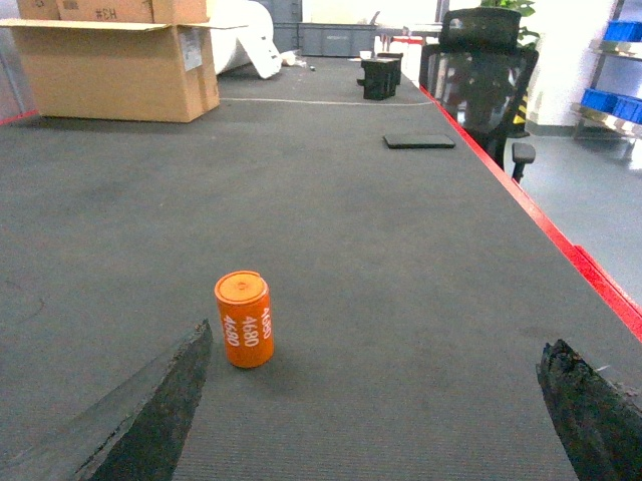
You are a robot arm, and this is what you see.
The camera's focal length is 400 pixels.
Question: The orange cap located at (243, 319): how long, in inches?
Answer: About 4 inches

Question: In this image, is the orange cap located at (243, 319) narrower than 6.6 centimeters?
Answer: Yes

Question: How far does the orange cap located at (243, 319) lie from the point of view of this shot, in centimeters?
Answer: About 34 centimeters

